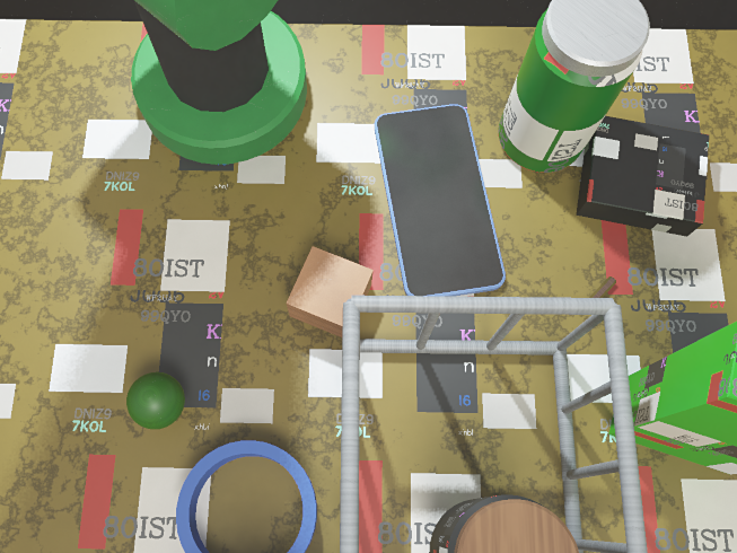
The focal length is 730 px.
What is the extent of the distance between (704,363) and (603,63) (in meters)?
0.189

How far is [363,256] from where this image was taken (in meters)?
0.566

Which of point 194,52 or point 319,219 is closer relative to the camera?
point 194,52

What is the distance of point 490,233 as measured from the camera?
566 mm

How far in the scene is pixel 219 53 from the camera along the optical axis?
49.8cm

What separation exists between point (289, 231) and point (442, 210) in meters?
0.121

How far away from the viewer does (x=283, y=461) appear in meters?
0.492

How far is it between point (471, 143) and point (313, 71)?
0.148 m

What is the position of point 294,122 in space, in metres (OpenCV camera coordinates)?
(-0.060, -0.124, 0.589)

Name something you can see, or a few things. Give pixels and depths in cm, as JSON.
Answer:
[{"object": "box", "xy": [720, 401], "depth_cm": 37.5}]

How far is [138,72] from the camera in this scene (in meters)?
0.572

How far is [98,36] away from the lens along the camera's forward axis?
2.040 feet

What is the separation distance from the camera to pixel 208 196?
0.578 m

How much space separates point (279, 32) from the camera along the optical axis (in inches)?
23.10

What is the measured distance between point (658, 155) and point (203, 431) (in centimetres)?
40.0

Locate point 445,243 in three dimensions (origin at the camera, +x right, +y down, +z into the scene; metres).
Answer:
(0.059, -0.025, 0.562)
